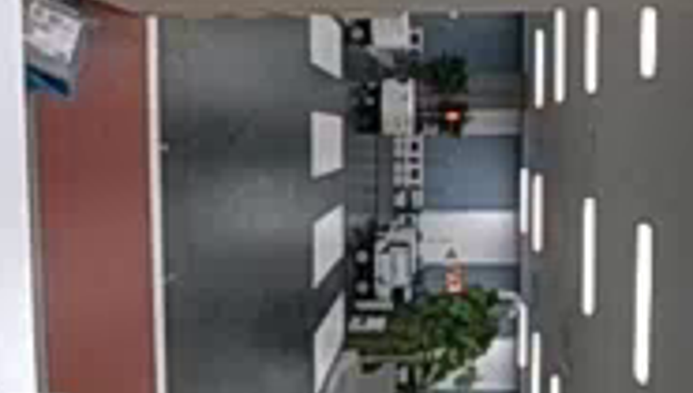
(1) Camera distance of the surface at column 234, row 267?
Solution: 4.37 meters
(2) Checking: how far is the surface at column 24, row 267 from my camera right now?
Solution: 0.54 meters
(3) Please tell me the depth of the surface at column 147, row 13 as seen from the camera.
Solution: 2.93 meters
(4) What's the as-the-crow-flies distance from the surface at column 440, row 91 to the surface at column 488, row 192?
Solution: 1.48 meters
